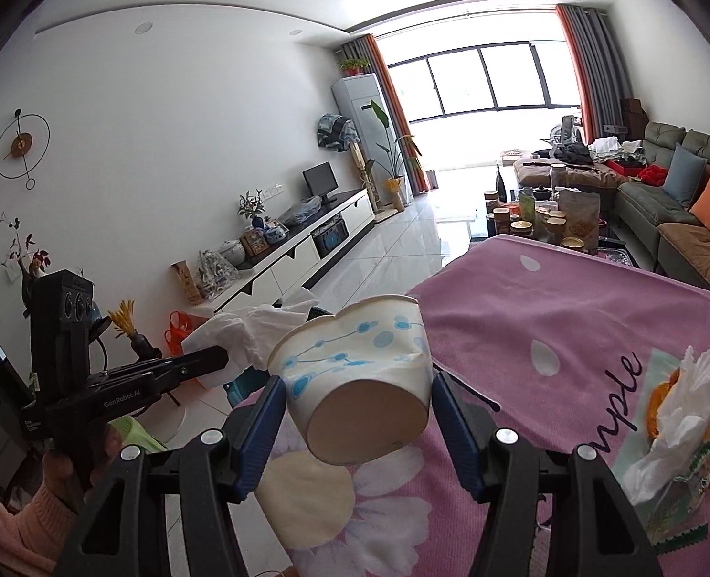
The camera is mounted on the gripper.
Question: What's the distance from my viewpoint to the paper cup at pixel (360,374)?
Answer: 10.0 cm

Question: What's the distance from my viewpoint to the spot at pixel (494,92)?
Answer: 355.5 cm

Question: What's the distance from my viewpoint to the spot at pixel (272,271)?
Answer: 186.1 cm

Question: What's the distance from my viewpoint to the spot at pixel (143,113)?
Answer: 129.6 cm

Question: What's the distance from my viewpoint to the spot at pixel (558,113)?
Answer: 311.6 cm

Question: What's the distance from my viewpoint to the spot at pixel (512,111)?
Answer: 355.0 cm

